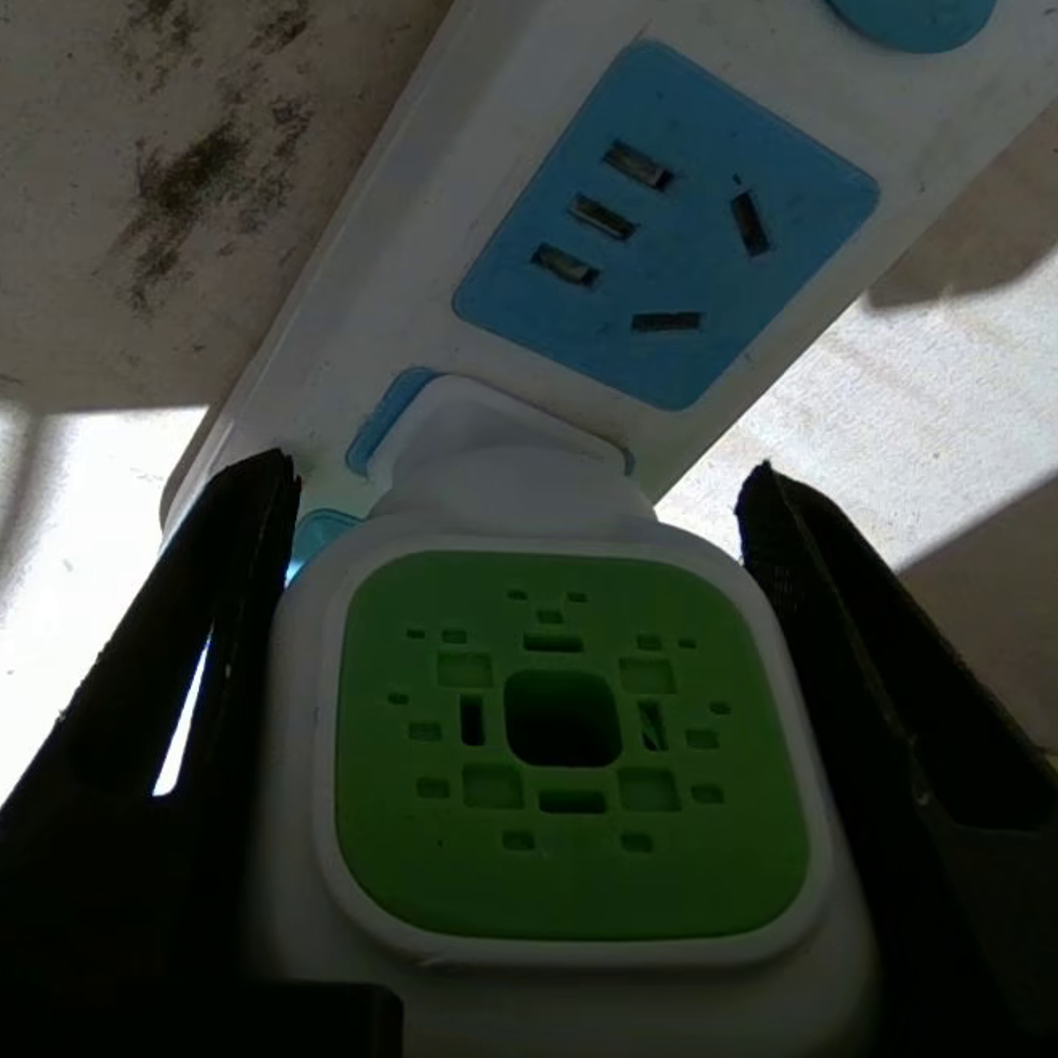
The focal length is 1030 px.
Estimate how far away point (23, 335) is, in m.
0.15
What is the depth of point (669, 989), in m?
0.07
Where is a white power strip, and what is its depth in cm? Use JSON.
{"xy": [906, 113], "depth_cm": 11.0}
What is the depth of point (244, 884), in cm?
8.1
